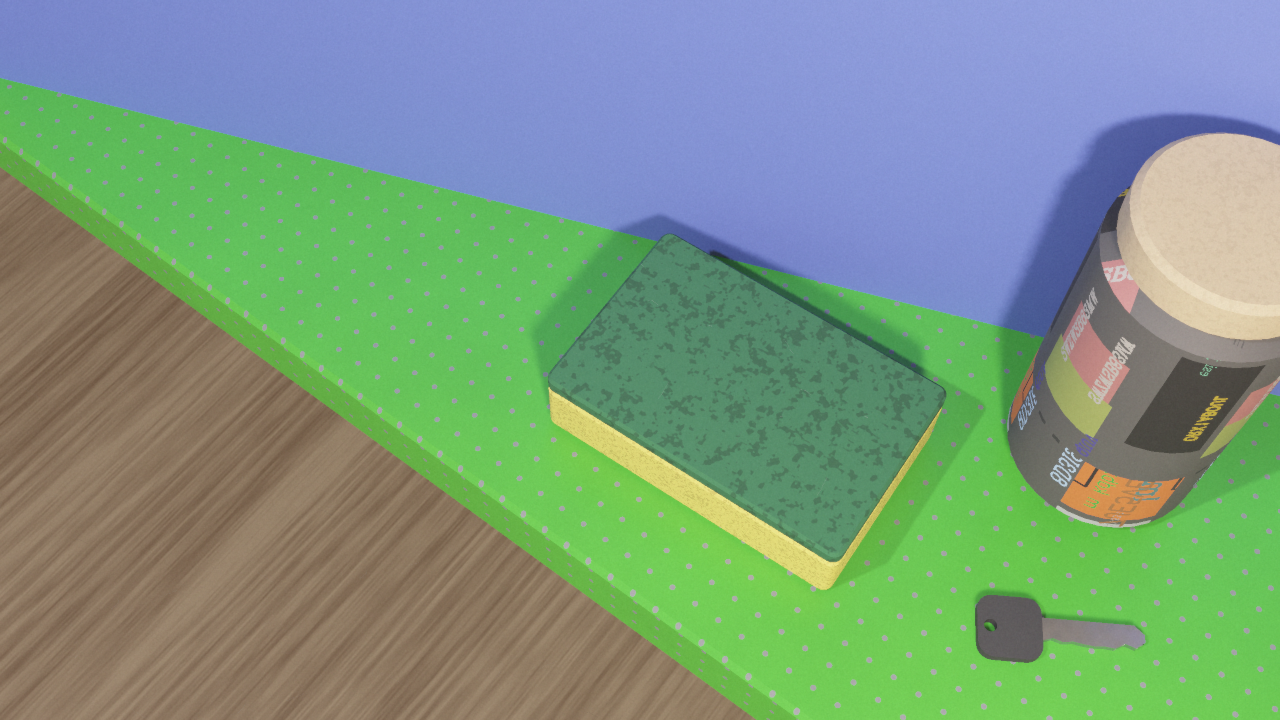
[INFO] the jar located at (1158,336) depth value (m): 0.374
[INFO] distance from camera to the key located at (1033,630) (m): 0.446
[INFO] the sponge located at (745,407) depth estimate (m): 0.453
[INFO] depth of pixel (1029,471) (m): 0.463
[INFO] viewer distance to pixel (33,50) (m): 0.528
